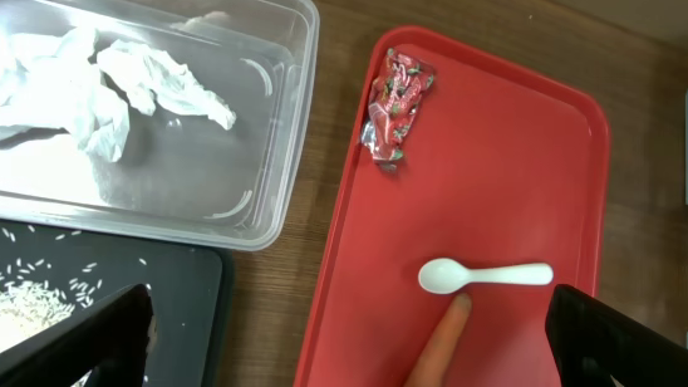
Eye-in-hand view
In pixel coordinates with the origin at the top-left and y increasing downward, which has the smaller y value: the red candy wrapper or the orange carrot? the red candy wrapper
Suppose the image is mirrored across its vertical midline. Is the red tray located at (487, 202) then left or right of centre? left
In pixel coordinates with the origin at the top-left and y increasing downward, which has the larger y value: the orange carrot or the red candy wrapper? the orange carrot
